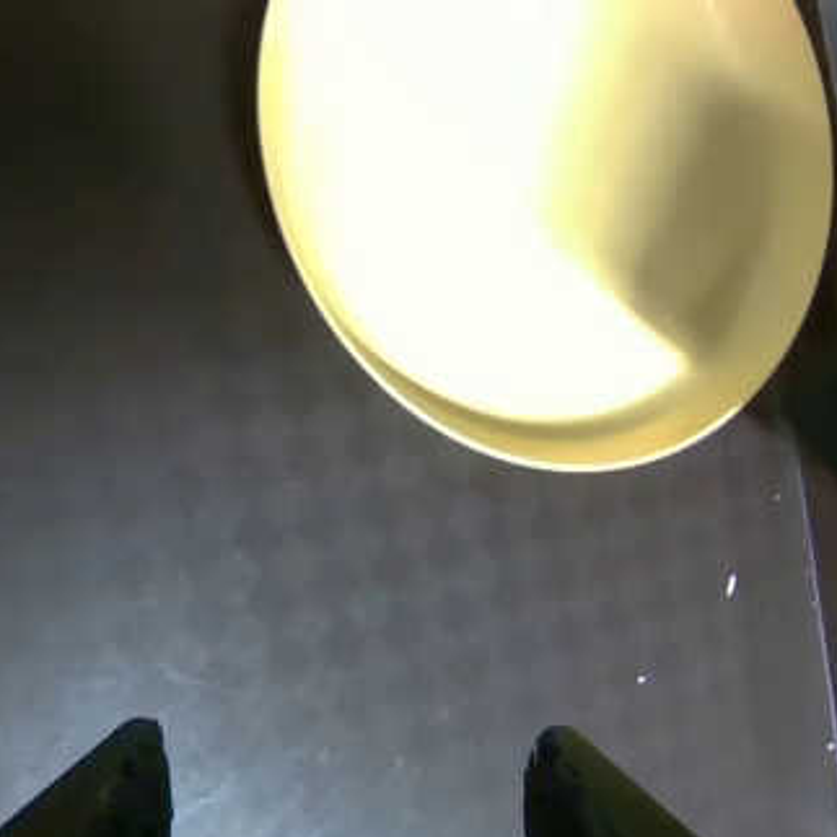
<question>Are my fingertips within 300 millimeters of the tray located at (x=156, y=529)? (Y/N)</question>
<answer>Y</answer>
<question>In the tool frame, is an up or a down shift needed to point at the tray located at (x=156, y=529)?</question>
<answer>down</answer>
